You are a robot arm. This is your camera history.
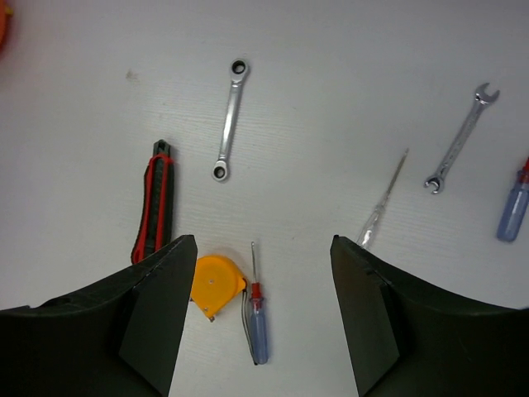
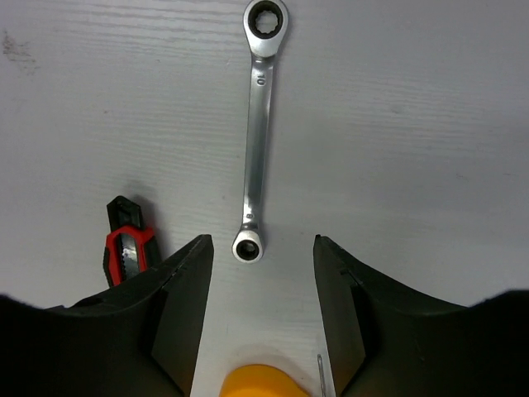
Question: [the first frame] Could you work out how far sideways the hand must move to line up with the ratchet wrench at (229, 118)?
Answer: For the ratchet wrench at (229, 118): 3.8 centimetres left.

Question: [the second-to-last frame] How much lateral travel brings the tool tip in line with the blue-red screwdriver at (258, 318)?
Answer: Probably 0.4 centimetres left.

